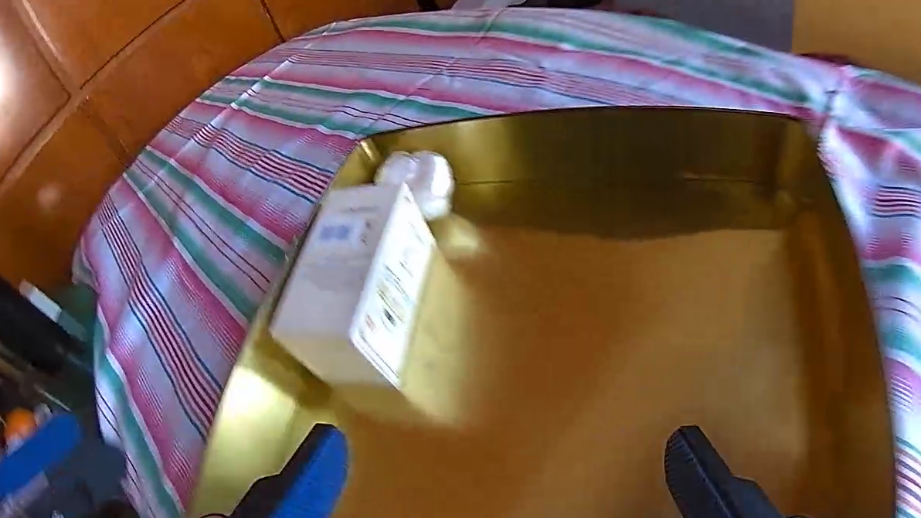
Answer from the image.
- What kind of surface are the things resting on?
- A table with a striped cloth
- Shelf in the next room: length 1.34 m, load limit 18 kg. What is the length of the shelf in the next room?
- The shelf in the next room is given as 1.34 m long.
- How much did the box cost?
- The photo doesn't show what the box cost, so I can't tell.
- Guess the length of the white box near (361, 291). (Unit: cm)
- About 10.8 cm
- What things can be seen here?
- A gold tray, a white box, a small white object, a striped cloth and gripper fingers
